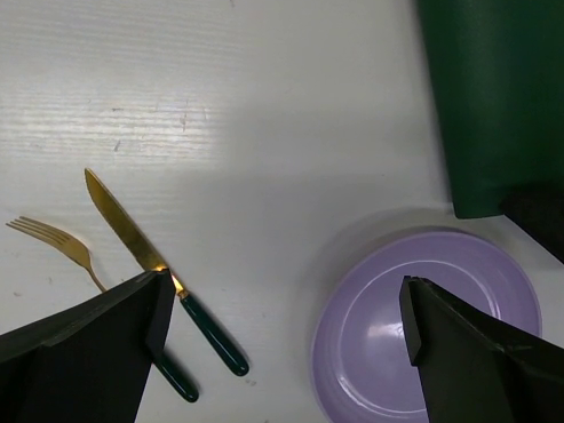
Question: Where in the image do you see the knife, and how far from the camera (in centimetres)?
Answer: column 212, row 332, 34.9cm

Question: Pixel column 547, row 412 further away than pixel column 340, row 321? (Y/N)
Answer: N

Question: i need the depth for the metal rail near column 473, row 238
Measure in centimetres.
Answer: Not in this picture

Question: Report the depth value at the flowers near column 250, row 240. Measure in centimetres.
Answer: Not in frame

